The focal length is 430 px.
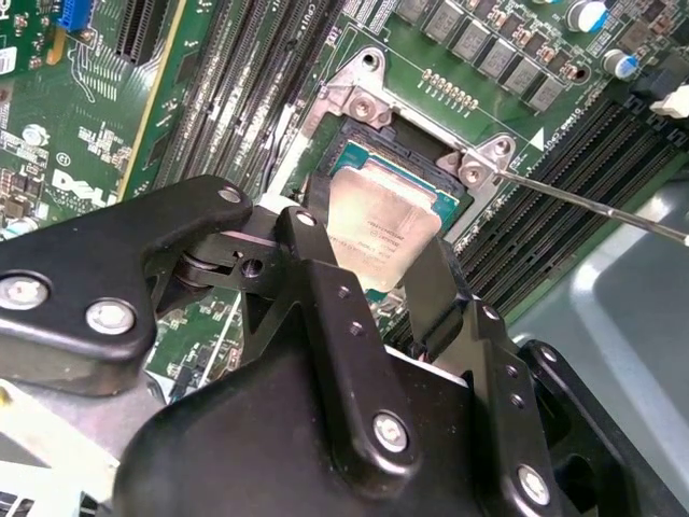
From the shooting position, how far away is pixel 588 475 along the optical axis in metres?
0.090

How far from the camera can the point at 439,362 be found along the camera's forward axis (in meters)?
0.118

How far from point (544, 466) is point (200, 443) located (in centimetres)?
5.6

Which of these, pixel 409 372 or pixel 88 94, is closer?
pixel 409 372

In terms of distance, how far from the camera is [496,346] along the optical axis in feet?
0.330

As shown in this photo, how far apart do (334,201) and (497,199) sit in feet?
0.216

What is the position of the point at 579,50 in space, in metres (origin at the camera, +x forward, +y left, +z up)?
(0.135, -0.076, 0.066)

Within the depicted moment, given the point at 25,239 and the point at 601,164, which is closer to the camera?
the point at 25,239

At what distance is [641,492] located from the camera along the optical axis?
0.082m

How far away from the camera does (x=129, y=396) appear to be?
0.206ft

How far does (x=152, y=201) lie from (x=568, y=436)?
10.6cm

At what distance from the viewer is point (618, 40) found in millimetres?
132

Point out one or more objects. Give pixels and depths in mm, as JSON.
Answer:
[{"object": "cpu", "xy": [382, 210], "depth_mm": 147}, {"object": "thin metal lever", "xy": [603, 210], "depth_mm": 108}, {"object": "black-framed socket", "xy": [355, 129], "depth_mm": 148}]

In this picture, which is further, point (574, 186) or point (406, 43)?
point (574, 186)

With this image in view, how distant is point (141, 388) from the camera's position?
6.5 centimetres

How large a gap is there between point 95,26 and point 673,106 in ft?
0.592

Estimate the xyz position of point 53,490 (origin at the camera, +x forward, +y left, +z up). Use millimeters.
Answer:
(220, 151, -122)

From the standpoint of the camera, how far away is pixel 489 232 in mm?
173
